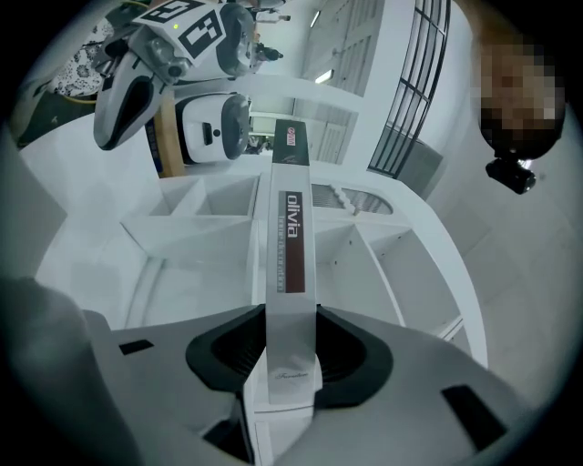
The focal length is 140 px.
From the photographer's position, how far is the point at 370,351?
0.136 ft

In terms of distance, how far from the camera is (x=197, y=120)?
26.54 inches

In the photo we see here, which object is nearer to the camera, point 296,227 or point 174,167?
point 296,227

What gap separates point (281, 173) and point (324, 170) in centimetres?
160.1

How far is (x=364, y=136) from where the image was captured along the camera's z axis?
5.371ft

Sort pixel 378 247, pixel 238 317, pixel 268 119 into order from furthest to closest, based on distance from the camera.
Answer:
1. pixel 268 119
2. pixel 378 247
3. pixel 238 317

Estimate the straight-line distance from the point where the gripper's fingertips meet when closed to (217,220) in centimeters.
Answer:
33.8

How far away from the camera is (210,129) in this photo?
0.748 m

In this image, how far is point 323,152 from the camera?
8.748ft

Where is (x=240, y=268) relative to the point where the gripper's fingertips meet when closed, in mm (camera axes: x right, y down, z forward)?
(-192, 85, 412)

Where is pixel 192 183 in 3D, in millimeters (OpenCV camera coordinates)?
(-439, -227, 518)

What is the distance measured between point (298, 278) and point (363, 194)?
2.071ft

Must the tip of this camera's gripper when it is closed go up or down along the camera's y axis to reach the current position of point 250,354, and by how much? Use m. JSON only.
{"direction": "down", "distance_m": 0.026}

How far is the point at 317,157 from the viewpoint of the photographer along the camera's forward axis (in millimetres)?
3030

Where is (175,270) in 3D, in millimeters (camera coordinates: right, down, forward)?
(-470, 149, 453)

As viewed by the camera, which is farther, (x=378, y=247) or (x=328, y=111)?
(x=328, y=111)

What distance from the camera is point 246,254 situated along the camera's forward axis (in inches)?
19.19

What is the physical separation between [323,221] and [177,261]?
0.604 metres

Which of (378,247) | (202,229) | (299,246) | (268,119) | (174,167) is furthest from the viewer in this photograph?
(268,119)

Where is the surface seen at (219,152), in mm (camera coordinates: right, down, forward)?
(-553, -637, 909)

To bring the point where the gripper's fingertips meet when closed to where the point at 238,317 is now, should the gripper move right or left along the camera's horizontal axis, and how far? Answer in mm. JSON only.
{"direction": "left", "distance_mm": 27}

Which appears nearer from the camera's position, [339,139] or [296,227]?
[296,227]

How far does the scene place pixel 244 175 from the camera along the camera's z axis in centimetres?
54.7

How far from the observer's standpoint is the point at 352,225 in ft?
1.408

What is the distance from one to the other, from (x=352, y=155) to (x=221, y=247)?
2.239 m

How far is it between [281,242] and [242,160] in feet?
4.890

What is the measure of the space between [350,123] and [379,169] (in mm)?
987
